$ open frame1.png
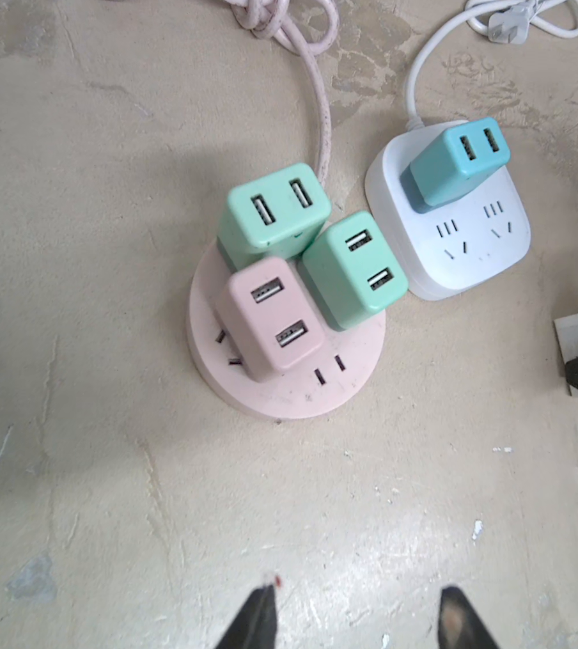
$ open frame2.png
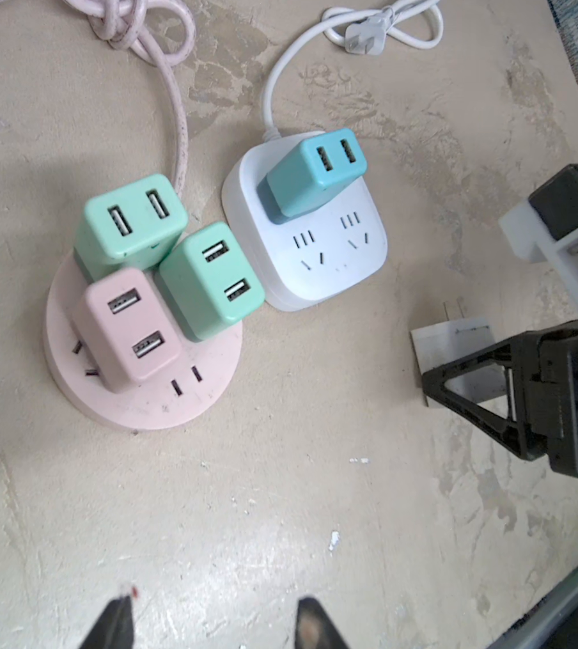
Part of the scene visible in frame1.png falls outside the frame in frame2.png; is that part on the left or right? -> left
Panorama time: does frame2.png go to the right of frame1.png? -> yes
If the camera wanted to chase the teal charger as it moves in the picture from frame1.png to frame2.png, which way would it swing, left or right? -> left
